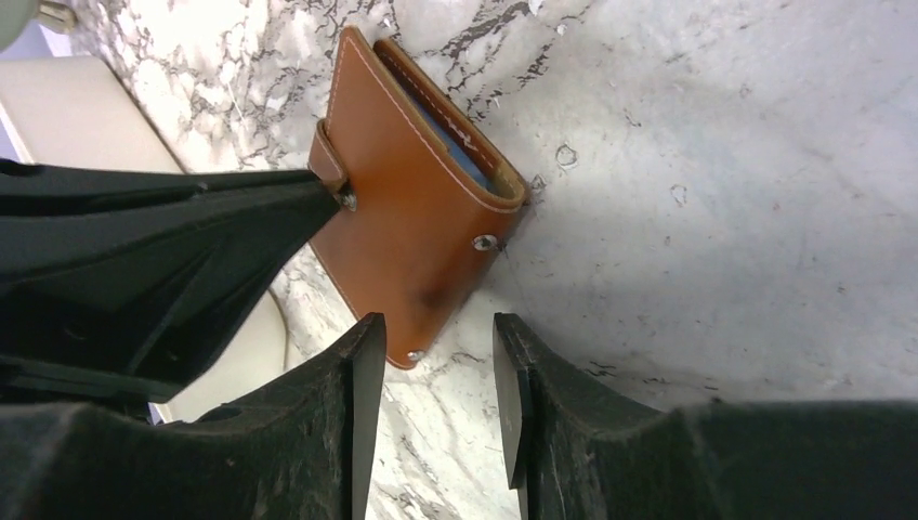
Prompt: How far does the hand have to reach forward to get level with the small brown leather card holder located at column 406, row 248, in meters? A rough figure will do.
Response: Still 0.02 m.

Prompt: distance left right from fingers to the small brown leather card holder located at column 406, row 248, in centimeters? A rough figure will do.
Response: 1 cm left, roughly.

